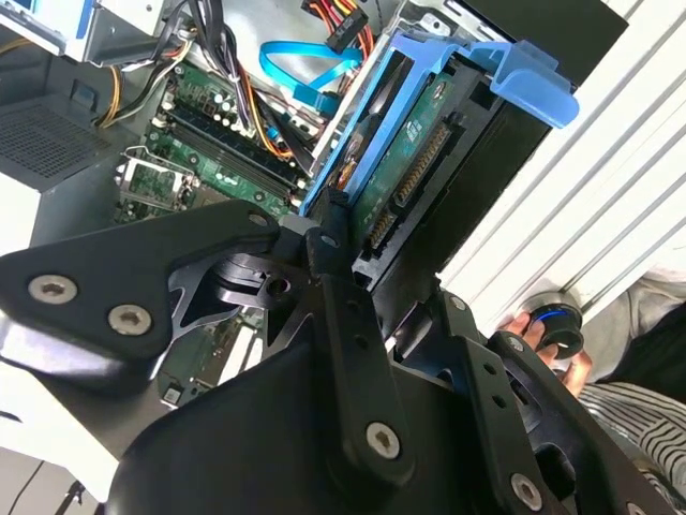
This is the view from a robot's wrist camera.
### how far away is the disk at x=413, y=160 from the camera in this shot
12.2 cm

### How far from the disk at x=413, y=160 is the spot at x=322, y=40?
31.4 cm

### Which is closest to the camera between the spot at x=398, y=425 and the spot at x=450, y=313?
the spot at x=398, y=425

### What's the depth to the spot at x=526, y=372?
10.8 cm

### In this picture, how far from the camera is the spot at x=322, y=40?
38.5 cm

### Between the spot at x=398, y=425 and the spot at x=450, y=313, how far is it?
5.8 cm

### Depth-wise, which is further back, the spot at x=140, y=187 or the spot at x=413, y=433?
the spot at x=140, y=187

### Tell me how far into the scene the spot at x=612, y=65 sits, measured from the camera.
37.6 cm

